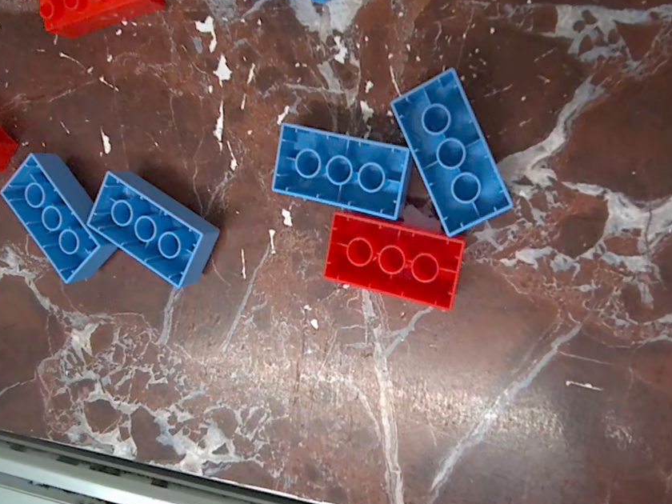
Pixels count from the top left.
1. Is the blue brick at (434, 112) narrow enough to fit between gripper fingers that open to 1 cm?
no
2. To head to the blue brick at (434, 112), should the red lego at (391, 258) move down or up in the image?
up
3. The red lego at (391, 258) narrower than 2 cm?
no
